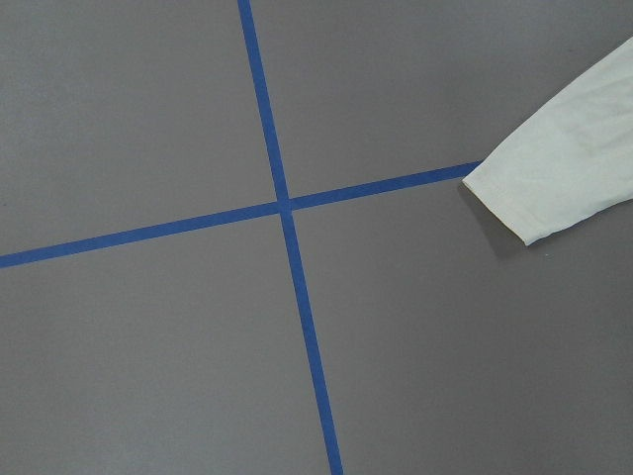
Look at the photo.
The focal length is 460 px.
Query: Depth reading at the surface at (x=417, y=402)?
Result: I'd estimate 36.9 centimetres.
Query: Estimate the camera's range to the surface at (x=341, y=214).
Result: It's roughly 37.2 centimetres from the lens.
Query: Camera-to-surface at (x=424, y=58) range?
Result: 37.5 centimetres, roughly.
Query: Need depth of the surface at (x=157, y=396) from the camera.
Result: It's roughly 37.0 centimetres from the lens.
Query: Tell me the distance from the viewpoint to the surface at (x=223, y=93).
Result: Estimated at 37.4 centimetres.
